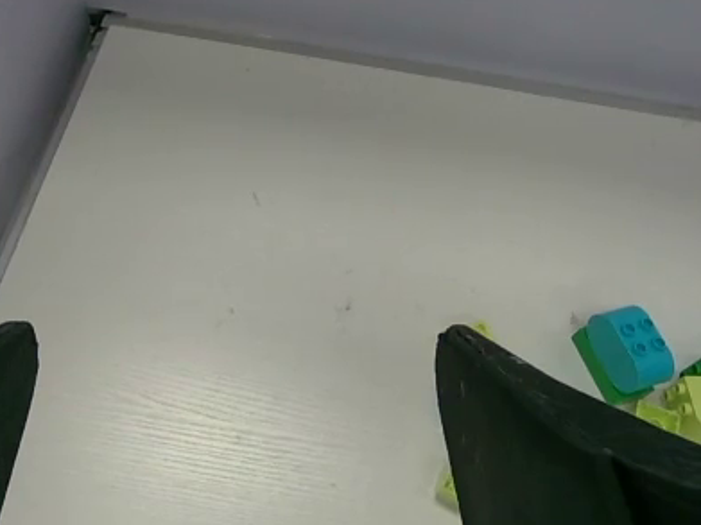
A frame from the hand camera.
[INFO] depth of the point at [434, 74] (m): 0.746
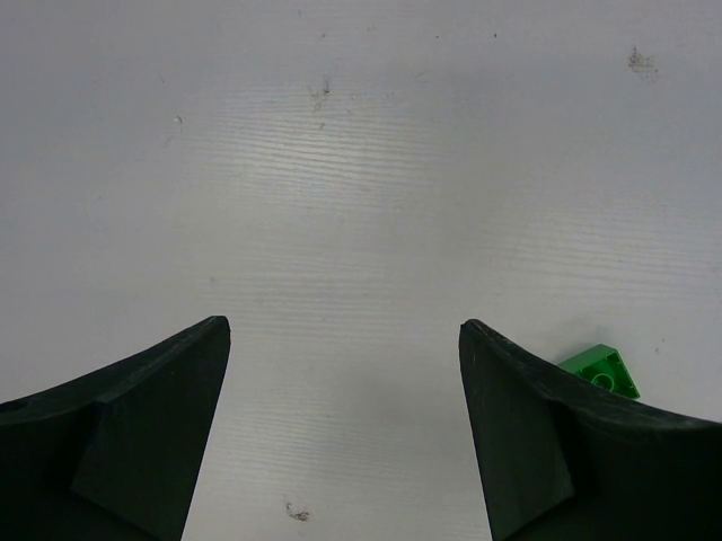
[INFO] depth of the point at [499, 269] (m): 0.273
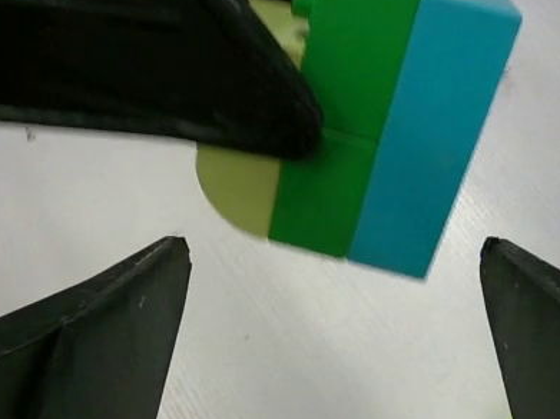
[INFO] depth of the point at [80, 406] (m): 0.095
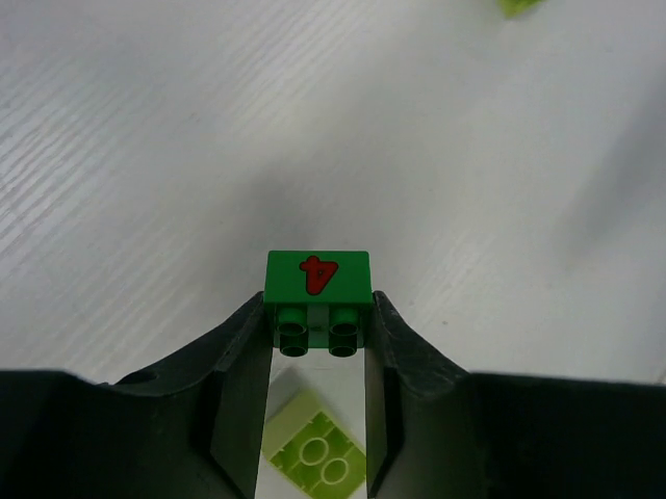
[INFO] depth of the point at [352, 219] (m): 0.187
